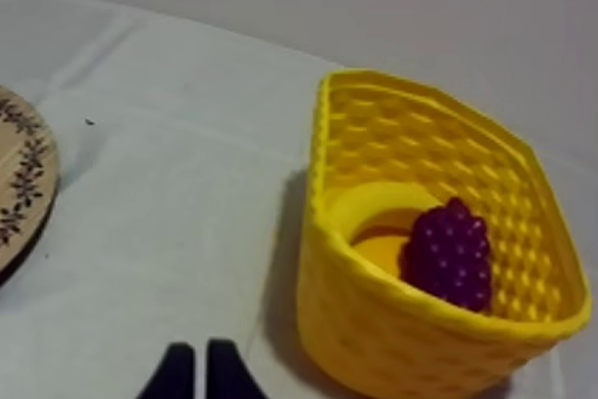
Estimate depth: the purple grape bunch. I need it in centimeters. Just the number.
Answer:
35.2
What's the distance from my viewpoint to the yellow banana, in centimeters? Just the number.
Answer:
39.5
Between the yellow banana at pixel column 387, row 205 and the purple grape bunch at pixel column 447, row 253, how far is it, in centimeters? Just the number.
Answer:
6.3
